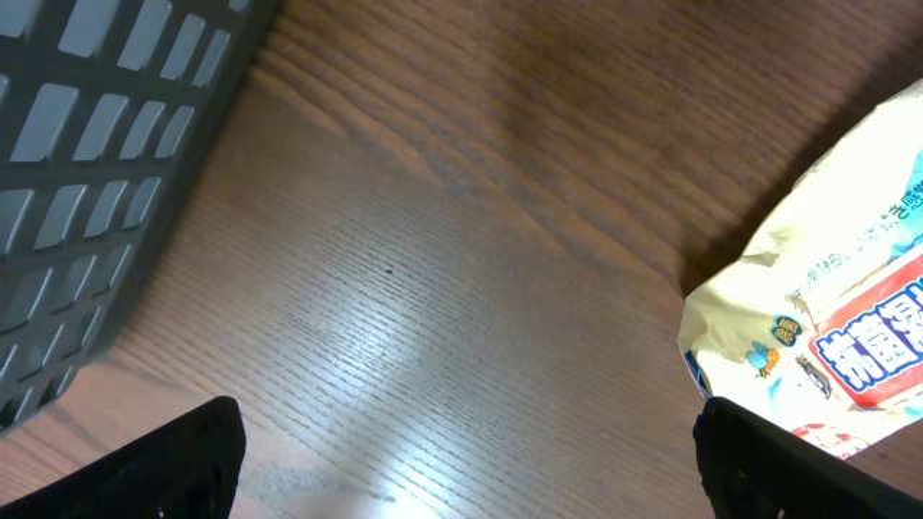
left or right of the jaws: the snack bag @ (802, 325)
The snack bag @ (802, 325) is positioned to the gripper's right.

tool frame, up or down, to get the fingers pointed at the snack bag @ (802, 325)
To aim directly at the snack bag @ (802, 325), the end effector must shift, in its own frame, down.

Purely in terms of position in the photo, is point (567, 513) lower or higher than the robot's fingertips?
In the photo, point (567, 513) appears lower than the robot's fingertips.

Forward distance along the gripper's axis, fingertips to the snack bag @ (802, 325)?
For the fingertips to be even with the snack bag @ (802, 325), the arm must advance 12 centimeters.

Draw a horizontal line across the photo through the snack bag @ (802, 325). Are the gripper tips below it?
Yes.

